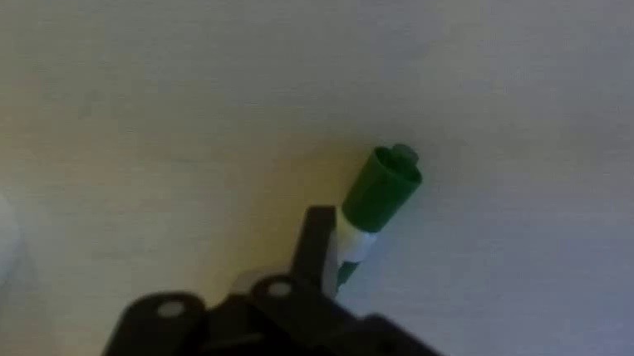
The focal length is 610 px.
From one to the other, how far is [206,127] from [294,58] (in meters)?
0.039

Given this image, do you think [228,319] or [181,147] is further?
[181,147]

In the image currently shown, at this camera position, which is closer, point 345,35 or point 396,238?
point 345,35

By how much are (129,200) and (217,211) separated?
32 mm

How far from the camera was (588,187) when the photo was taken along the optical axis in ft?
0.633

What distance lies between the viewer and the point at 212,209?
0.222 metres

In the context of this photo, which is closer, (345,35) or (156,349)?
(156,349)

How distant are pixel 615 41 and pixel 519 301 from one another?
0.324 feet

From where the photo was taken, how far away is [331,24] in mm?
184

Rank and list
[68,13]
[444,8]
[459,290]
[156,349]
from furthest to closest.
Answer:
[459,290] > [68,13] > [444,8] > [156,349]

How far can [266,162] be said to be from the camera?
0.687 feet

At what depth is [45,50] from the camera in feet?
0.674

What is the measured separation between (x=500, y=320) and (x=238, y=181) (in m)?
0.108

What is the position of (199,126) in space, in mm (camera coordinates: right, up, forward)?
(-39, 17, 208)

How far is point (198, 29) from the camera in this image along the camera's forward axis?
7.59 inches

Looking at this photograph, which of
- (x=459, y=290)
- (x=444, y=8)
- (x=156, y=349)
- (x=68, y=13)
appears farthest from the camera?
(x=459, y=290)

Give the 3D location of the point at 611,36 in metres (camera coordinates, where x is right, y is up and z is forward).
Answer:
(0.087, 0.042, 0.170)

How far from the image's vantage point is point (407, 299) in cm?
22.5

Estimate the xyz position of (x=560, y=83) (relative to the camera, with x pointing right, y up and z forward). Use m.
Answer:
(0.075, 0.029, 0.179)

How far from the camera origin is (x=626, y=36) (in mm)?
169

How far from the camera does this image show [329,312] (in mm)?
108

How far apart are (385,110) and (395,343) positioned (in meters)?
0.111
